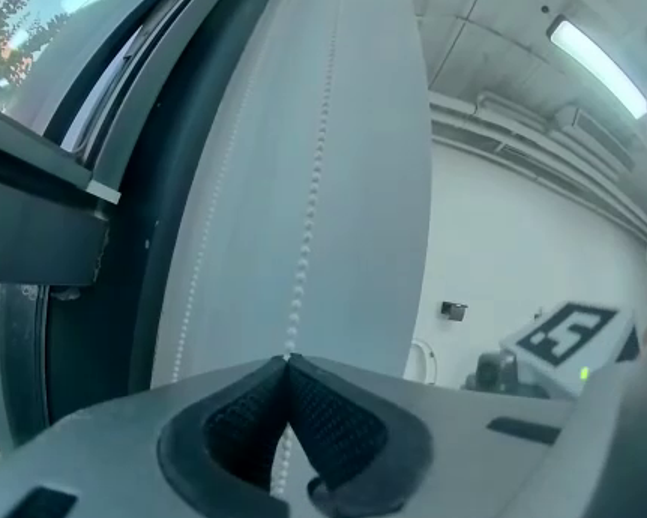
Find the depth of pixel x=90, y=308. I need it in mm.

135

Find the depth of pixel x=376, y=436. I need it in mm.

61

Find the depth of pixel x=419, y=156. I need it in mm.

203

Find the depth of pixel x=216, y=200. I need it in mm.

191

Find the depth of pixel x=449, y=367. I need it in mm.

1723

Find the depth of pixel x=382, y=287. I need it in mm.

193

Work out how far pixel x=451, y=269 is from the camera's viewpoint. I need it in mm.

1833

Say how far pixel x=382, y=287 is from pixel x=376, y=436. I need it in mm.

140

